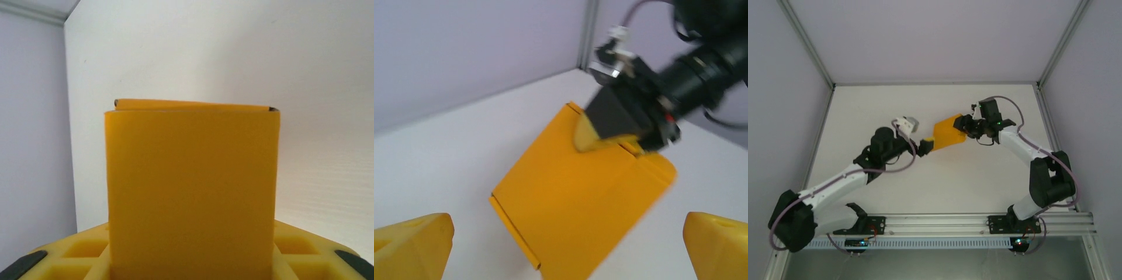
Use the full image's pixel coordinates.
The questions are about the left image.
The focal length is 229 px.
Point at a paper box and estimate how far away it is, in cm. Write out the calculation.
Position in the image: (192, 186)
Opposite edges: (107, 189), (275, 189)
Apparent span = 275 - 107 = 168 px
True span: about 4.2 cm
Distance = focal length * true span / apparent span = 229 * 4.2 / 168 = 5.7 cm
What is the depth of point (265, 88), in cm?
21.4
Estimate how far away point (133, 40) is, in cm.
37.4
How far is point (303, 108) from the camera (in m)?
0.190
